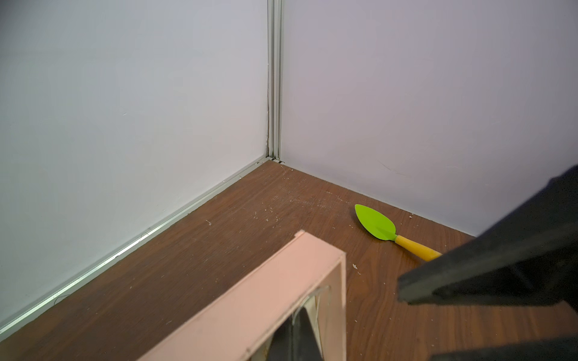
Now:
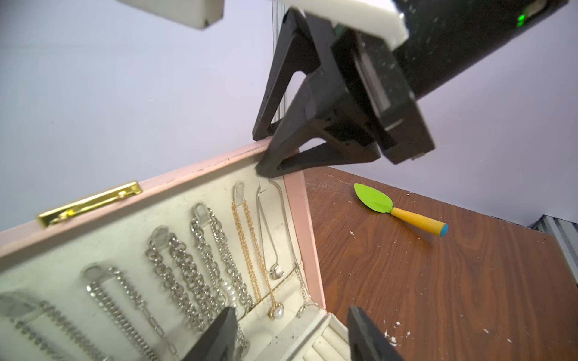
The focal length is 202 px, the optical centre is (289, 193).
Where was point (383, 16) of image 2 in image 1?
out of view
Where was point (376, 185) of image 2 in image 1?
[377, 205]
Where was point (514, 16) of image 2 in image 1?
moved
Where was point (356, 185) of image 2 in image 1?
[357, 206]
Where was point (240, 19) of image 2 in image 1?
[231, 15]
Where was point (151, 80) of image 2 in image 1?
[123, 87]
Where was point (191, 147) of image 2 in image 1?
[174, 161]
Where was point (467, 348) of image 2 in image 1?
out of view
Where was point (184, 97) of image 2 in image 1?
[166, 105]
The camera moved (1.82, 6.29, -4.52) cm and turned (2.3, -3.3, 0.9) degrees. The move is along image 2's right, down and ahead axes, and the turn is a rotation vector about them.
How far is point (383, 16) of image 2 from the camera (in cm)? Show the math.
In image 1: out of view, so can't triangulate
Depth ≈ 6.6 cm
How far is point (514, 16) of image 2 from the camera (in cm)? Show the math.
In image 1: it moved, so can't triangulate
Depth ≈ 7.6 cm
